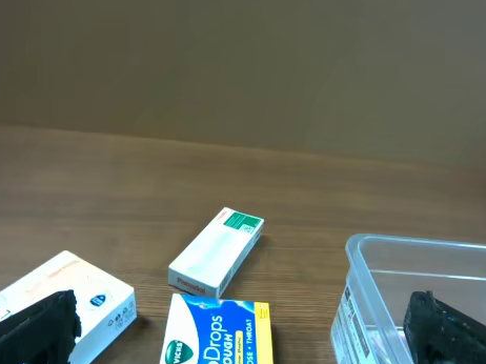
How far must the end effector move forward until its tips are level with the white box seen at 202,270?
171 millimetres from the fingertips.
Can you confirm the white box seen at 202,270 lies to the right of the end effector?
No
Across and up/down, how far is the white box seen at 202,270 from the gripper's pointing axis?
Shift 37 millimetres left and 129 millimetres down.
